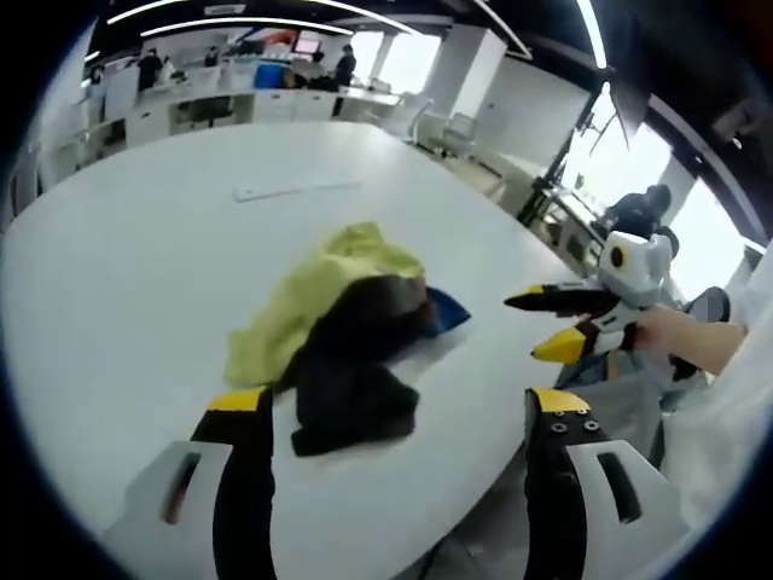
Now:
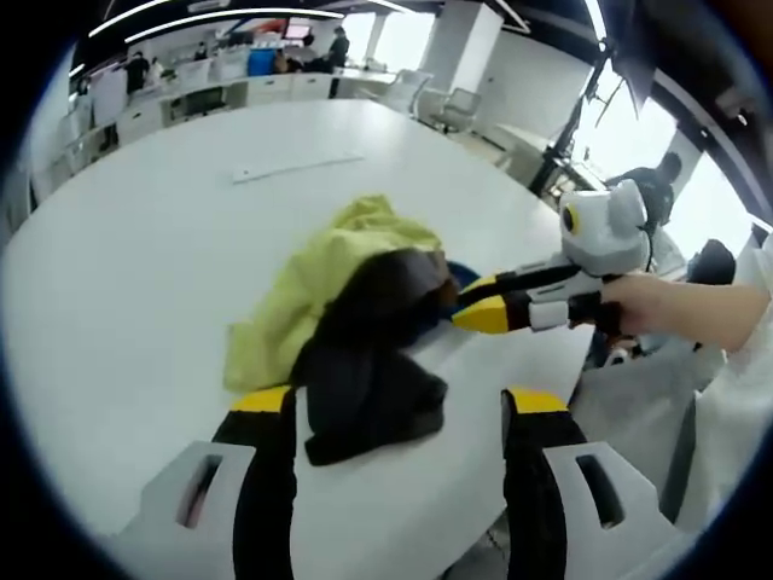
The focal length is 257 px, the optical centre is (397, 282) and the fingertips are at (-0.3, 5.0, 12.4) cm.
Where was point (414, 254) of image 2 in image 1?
[397, 280]
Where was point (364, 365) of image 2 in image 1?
[347, 373]
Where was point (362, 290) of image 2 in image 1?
[349, 309]
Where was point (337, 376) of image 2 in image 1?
[323, 380]
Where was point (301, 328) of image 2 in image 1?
[294, 337]
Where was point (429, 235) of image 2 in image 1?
[413, 262]
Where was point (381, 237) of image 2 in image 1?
[368, 263]
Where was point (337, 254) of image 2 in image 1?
[328, 276]
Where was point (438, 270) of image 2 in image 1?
[417, 295]
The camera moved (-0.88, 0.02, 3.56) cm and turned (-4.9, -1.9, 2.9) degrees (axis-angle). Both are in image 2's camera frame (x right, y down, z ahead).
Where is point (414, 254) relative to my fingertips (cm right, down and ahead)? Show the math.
Match in image 1: (397, 280)
Lens distortion: small
Without the rotation = (397, 280) rotated by (4.9, 1.9, -2.9) degrees = (405, 258)
Parallax in x = 405 - 414 = -9 px, too small to triangulate
Depth ~ 23.8 cm
Right of the camera = (x - centre x) * depth / focal length = (414 - 397) * 23.8 / 257 = 1.6 cm
Down from the camera = (y - centre y) * depth / focal length = (254 - 282) * 23.8 / 257 = -2.6 cm
Offset = (right, down, depth) - fingertips = (1.6, -2.6, 23.8) - (-0.3, 5.0, 12.4) = (1.9, -7.6, 11.4) cm
Between the fingers? no
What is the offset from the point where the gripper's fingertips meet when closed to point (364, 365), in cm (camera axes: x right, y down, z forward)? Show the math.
Match in image 1: (347, 373)
Lens distortion: too large to triangulate
Depth ~ 18.9 cm
Right of the camera ~ -2.6 cm
Down from the camera ~ 6.4 cm
Offset = (right, down, depth) - fingertips = (-2.6, 6.4, 18.9) - (-0.3, 5.0, 12.4) = (-2.3, 1.4, 6.5) cm
Between the fingers? no
